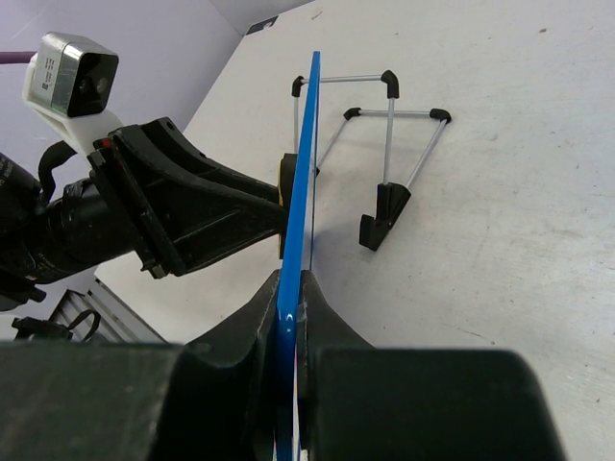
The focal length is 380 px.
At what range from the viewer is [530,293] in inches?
10.97

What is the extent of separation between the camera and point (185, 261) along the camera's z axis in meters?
0.251

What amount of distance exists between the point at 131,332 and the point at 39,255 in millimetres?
371

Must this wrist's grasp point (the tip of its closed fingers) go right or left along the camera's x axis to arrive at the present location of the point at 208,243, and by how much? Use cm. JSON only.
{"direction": "left", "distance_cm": 6.1}

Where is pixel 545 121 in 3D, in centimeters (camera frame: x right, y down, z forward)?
(21.6, -10.4, 33.8)

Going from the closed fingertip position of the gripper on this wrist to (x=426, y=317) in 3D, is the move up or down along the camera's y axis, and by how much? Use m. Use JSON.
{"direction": "down", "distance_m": 0.052}

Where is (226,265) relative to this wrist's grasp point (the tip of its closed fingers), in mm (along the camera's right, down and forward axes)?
(-107, 24, 374)

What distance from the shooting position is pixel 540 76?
0.364 meters

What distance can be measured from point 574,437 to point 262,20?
3.177 ft

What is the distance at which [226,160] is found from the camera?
671mm

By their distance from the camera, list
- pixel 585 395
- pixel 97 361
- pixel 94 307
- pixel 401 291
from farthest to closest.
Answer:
pixel 94 307 > pixel 401 291 > pixel 585 395 > pixel 97 361

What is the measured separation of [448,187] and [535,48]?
0.176 metres

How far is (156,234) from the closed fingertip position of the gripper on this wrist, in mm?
130

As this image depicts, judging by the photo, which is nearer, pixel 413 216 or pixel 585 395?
pixel 585 395

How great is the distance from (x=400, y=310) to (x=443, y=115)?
0.715 ft

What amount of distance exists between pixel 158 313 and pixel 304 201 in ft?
1.645

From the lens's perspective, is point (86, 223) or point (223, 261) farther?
point (223, 261)

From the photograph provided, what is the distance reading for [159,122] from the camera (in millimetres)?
267

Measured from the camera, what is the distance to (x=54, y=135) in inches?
28.97

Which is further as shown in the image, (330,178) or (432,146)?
(330,178)

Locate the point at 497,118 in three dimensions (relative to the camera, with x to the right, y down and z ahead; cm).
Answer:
(18.8, -11.7, 37.1)

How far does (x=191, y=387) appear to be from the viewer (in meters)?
0.033

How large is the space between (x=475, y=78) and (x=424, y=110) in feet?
0.204

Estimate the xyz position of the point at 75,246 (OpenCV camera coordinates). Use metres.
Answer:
(-0.163, 0.007, 0.262)

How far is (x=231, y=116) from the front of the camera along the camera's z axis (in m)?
0.750

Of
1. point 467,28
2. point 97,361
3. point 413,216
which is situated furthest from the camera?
point 467,28

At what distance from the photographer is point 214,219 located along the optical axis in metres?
0.250
